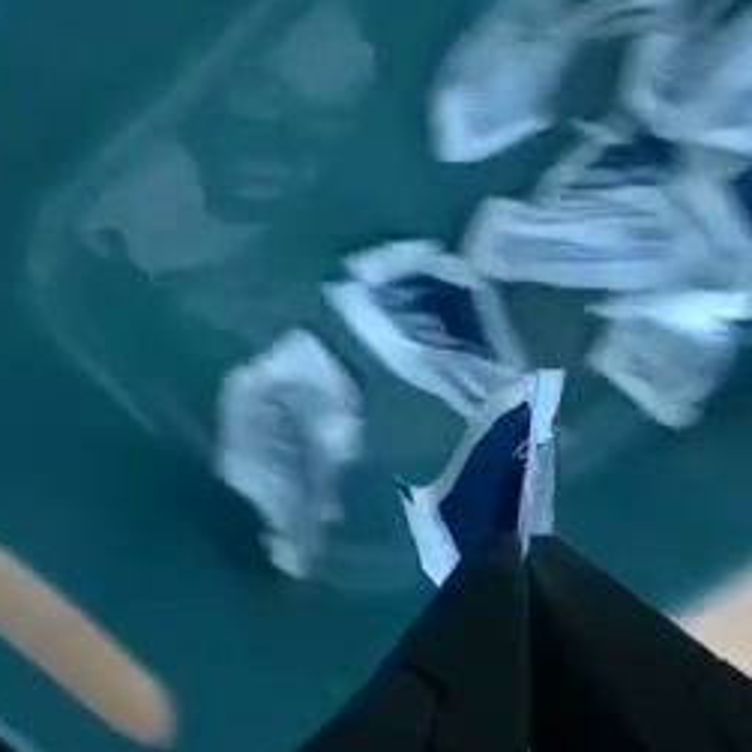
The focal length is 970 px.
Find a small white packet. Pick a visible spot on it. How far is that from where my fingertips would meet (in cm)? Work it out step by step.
Where the fingertips would meet: pixel (514, 569), depth ≈ 11.0 cm
Small white packet: pixel (420, 310), depth ≈ 19.3 cm
Ahead = object depth - fingertip depth = 19.3 - 11.0 = 8.3 cm
Right of the fingertips ≈ -1.1 cm
Down from the fingertips ≈ -3.7 cm
Total distance = √(ahead² + right² + down²) = √(8.3² + (-1.1)² + (-3.7)²) = 9.2 cm
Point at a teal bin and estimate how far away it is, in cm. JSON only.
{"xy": [79, 208], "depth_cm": 18.6}
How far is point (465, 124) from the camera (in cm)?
17.8
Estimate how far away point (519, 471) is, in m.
0.12
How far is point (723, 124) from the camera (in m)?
0.17
